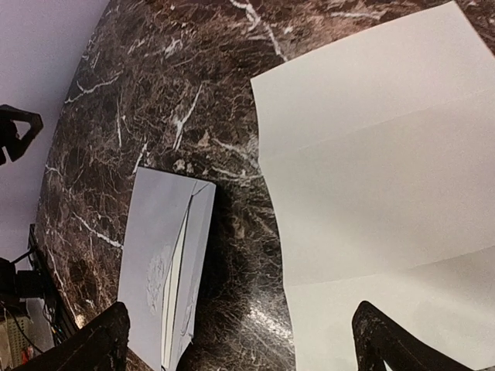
Prompt: How far forward must the end effector still travel before its fingertips draw level with the envelope at (168,219)?
Response: 0.141 m

Prompt: teleop check: sideways distance from claw to the envelope at (168,219)?
Response: left 0.068 m

